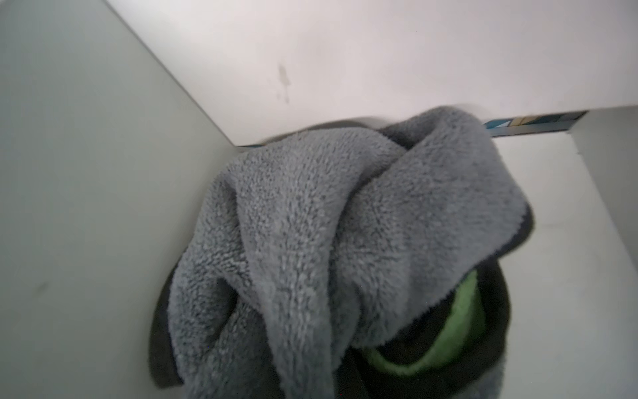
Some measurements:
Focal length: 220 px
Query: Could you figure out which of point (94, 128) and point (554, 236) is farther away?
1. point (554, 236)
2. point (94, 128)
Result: 1
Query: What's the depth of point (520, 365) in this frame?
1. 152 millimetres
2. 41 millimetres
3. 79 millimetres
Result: 3
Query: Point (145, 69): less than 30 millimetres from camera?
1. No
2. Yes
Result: 1
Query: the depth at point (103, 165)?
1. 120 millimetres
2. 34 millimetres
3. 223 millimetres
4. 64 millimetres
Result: 4
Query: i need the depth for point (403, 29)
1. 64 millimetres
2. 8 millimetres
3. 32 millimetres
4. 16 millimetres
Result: 1
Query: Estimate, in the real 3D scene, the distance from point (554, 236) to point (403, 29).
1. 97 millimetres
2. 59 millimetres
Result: 1
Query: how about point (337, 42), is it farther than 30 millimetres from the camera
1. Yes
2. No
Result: 1
